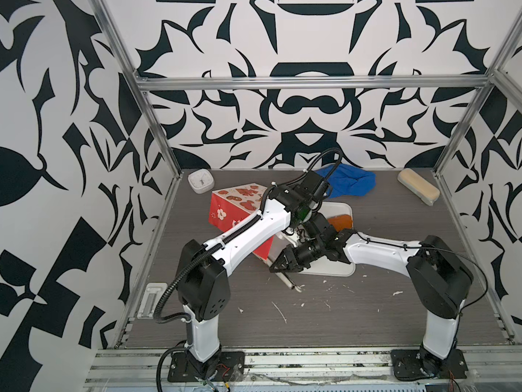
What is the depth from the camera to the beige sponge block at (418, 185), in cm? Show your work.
True span ~ 18.8 cm
Edge pixels: (398, 171), (437, 199)
Span in pixels = sqrt((437 - 398)**2 + (199 - 171)**2) = 48 px
Focal length ~ 280 px
Distance from the camera = focal length * true span / span in pixels = 280 * 18.8 / 48 = 109.7 cm
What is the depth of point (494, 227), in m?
0.938
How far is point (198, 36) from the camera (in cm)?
85.0
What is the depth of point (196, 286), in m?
0.489
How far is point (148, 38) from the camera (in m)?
0.856
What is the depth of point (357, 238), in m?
0.652
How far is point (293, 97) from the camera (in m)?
1.018
